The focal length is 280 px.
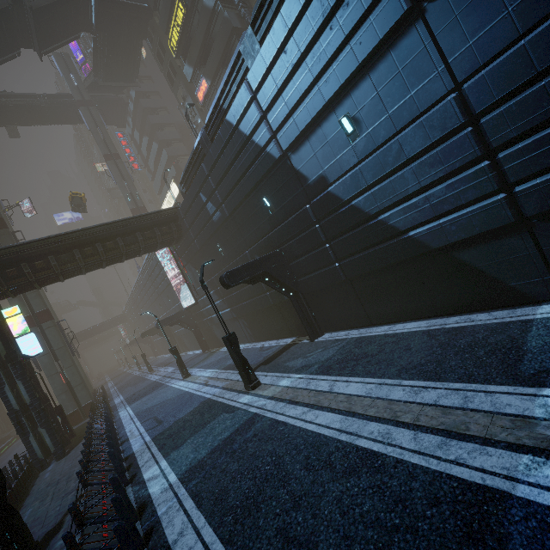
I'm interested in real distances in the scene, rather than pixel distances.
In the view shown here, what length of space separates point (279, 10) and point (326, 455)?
47.0 ft

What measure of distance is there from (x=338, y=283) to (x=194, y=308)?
19.1 m

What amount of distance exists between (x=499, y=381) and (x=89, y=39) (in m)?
68.5

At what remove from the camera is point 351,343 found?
11.1 metres

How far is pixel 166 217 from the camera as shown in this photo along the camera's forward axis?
2152 cm

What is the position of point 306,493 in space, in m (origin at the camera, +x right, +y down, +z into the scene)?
(0.58, 4.01, 5.04)

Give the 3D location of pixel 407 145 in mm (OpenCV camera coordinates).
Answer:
(3896, -3796, 8070)

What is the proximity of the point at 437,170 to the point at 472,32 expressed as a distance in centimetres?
303

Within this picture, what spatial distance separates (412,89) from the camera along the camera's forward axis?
7.67 metres

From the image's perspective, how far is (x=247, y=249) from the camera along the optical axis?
17.2m

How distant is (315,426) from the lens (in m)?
6.88

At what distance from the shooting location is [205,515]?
576cm

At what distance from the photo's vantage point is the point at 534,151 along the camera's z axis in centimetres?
622

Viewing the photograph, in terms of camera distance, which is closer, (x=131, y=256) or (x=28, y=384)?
(x=28, y=384)

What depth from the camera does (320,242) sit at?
1199 cm

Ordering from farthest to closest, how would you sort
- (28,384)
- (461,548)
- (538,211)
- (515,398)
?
(28,384), (538,211), (515,398), (461,548)

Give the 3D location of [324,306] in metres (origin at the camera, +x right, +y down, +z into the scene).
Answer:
(2.45, 1.55, 13.62)

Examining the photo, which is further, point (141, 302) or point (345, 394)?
point (141, 302)

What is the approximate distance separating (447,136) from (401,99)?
1757mm

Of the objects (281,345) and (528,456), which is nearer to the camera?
(528,456)

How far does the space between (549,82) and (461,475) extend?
771cm

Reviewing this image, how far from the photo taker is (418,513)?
3.80 m

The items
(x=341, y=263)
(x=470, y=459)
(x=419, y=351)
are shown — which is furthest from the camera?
(x=341, y=263)
